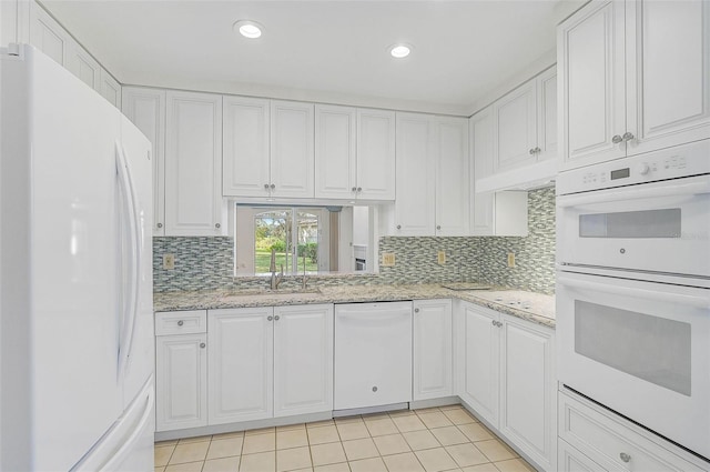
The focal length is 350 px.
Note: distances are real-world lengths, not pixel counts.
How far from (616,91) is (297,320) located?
6.97 ft

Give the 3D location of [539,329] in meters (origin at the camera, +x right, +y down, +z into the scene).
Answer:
(1.00, 0.50, 1.88)

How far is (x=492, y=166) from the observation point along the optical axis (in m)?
2.74

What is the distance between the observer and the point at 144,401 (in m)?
1.32

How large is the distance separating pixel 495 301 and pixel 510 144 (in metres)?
1.13

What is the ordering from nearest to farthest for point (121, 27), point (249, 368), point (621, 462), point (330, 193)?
point (621, 462) → point (121, 27) → point (249, 368) → point (330, 193)

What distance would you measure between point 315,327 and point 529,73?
2.25m

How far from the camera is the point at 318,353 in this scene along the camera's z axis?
2.45m

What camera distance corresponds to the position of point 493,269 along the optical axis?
3.16m

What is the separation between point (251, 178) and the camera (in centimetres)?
262

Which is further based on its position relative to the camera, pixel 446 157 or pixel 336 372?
pixel 446 157

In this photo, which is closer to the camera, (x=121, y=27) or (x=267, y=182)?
(x=121, y=27)

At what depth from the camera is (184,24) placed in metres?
1.89

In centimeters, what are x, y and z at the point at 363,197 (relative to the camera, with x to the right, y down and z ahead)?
(7, -32, 283)

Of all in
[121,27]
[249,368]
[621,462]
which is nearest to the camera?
[621,462]

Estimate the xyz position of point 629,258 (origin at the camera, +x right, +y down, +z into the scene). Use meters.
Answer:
(1.04, 0.08, 1.32)

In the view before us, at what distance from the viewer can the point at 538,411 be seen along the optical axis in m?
1.88

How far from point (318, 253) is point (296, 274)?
30.2 inches

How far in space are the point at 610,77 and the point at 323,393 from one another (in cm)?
241

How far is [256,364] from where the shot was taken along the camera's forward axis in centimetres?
235

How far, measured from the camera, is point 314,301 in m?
2.43

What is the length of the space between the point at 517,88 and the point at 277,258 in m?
2.51

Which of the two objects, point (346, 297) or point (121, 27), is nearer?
point (121, 27)
